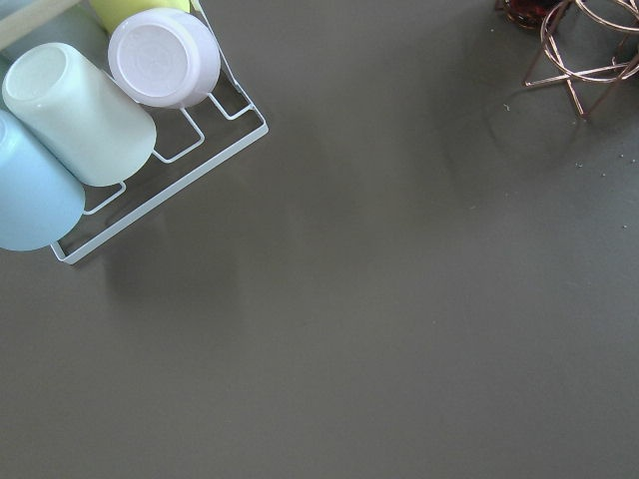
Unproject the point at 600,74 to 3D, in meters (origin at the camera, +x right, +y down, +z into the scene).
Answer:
(0.263, -0.158, 0.434)

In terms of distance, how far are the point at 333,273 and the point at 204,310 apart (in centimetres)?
11.9

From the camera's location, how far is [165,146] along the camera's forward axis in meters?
0.455

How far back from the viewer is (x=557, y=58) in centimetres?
44.1

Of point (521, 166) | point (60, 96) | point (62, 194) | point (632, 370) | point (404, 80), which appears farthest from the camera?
point (404, 80)

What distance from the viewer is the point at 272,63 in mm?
472

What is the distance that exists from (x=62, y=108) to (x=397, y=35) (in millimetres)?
321

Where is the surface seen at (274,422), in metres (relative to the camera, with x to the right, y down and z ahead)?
(-0.038, 0.148, 0.380)

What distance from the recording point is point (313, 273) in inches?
16.13

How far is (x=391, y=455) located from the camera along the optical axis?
1.196ft

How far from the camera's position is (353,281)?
0.404m

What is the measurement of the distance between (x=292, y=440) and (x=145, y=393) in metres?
0.132

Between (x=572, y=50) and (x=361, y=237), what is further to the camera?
(x=572, y=50)

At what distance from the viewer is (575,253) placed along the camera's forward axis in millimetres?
393

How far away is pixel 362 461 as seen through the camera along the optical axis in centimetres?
36.5

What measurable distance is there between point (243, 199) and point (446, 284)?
0.200 meters

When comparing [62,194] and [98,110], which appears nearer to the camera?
[98,110]

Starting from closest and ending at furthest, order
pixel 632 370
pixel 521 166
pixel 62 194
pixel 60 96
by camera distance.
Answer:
pixel 60 96, pixel 62 194, pixel 632 370, pixel 521 166

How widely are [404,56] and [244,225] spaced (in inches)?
9.06

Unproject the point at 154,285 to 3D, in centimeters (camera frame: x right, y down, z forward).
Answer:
(-15.0, 4.0, 42.1)

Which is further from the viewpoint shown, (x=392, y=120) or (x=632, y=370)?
(x=392, y=120)

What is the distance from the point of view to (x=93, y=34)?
381 mm

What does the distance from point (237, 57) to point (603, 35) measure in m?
0.360
